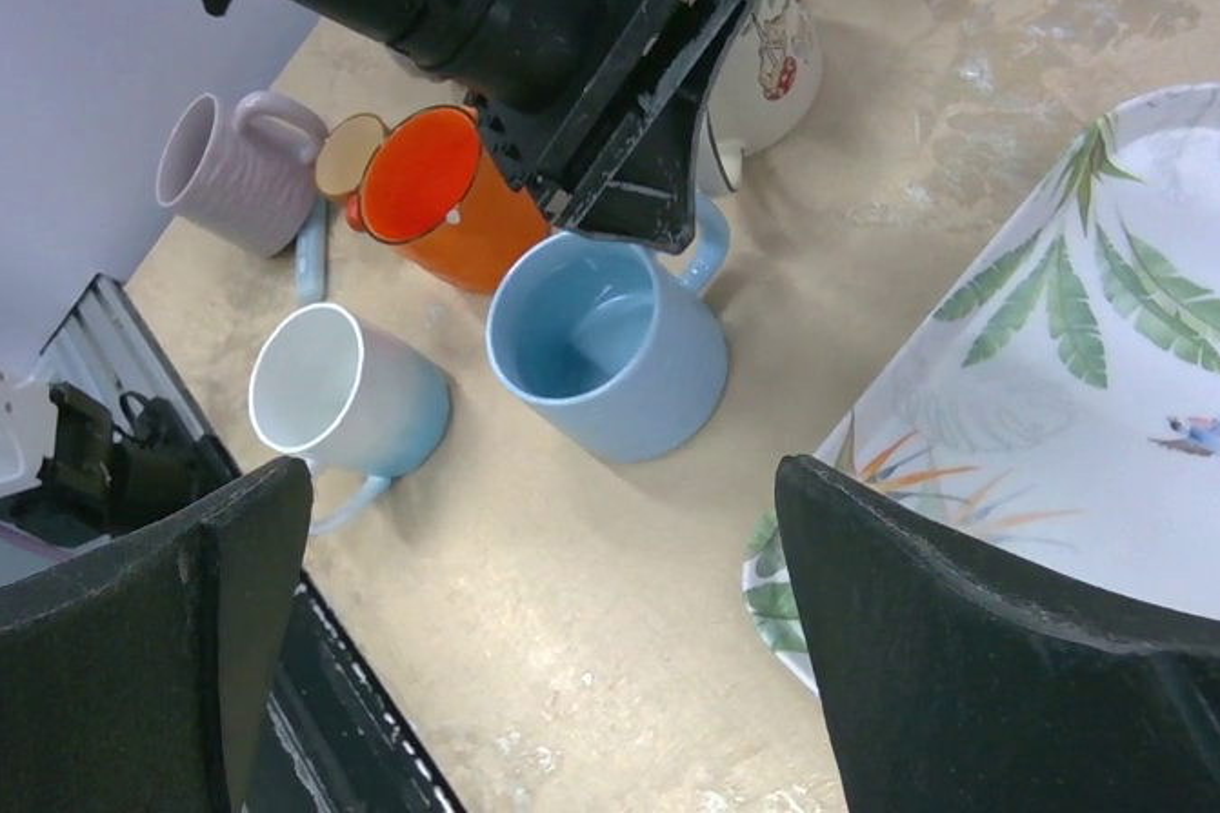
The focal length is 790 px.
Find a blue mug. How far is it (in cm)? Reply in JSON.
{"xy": [635, 408], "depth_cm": 36.3}
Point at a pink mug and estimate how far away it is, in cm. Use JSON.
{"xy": [233, 171], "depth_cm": 55.1}
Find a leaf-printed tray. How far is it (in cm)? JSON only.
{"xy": [1079, 417], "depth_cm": 32.5}
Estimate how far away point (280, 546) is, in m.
0.132
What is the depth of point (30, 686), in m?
0.069
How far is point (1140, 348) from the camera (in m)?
0.321
